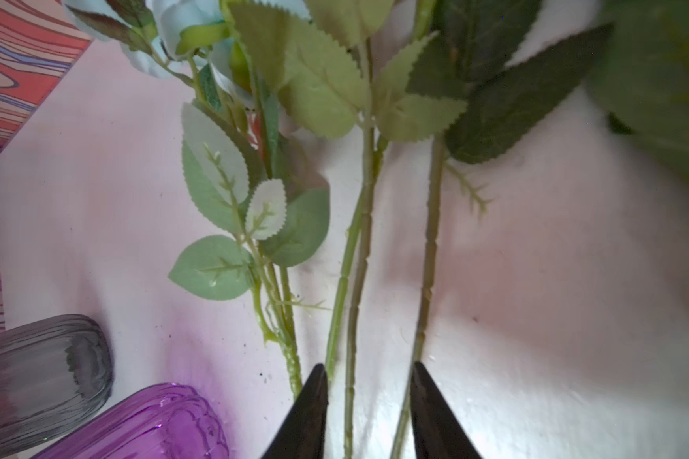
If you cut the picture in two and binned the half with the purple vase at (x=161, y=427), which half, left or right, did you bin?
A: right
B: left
B
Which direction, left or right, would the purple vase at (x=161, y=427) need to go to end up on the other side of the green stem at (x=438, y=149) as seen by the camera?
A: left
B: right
B
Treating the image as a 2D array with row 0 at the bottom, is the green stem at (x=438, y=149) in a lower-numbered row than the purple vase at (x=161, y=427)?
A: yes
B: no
B
